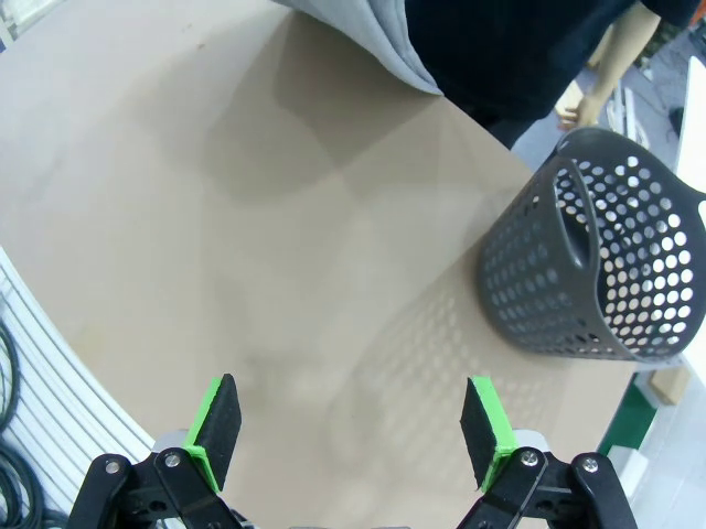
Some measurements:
Of the surface at [171, 281] and the surface at [507, 162], the camera is farther from the surface at [507, 162].
Along the camera's viewing axis, the surface at [278, 481] is thirty-nine centimetres out.
The surface at [68, 151] is at a depth of forty-three centimetres.
The camera is separated from the surface at [104, 362] by thirty-nine centimetres.
From where the picture was taken, the surface at [224, 236] is about forty-five centimetres away.
The depth at the surface at [269, 510] is thirty-eight centimetres.
